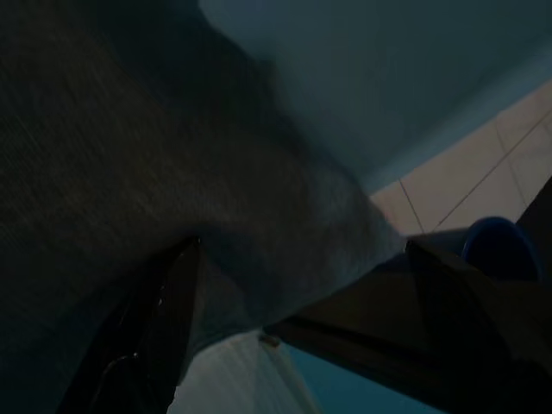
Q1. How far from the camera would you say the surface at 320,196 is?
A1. 12.3 centimeters

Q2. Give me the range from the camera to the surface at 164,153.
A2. 9.6 centimeters

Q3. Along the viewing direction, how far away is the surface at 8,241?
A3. 8.2 centimeters

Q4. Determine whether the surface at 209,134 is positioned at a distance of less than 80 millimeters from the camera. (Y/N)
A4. N

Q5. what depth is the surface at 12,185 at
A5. 8.2 centimeters

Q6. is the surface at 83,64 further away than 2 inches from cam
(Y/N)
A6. Y

